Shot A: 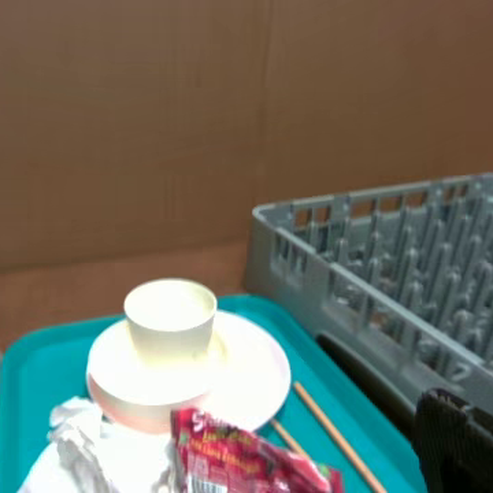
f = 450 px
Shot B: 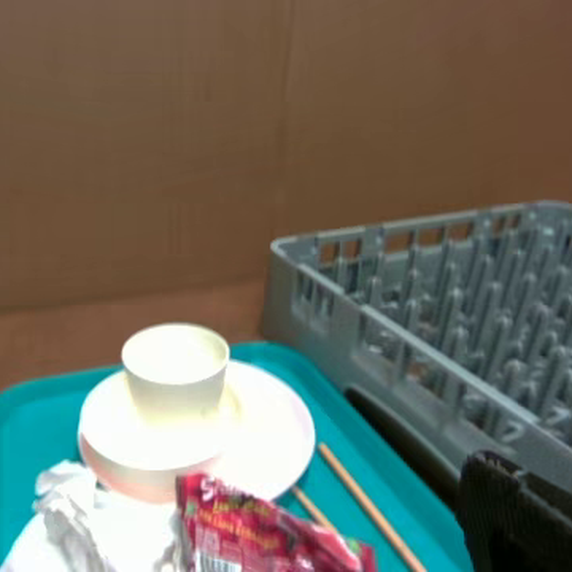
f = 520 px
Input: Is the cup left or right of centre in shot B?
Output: left
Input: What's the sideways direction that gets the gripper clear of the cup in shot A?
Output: right
